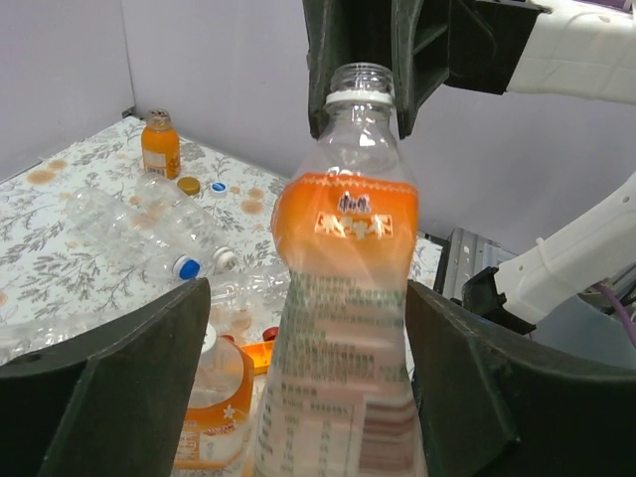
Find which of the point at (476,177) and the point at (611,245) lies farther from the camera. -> point at (476,177)
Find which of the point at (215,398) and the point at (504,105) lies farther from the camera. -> point at (504,105)
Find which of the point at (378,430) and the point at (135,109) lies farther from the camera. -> point at (135,109)
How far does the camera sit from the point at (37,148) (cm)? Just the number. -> 68.6
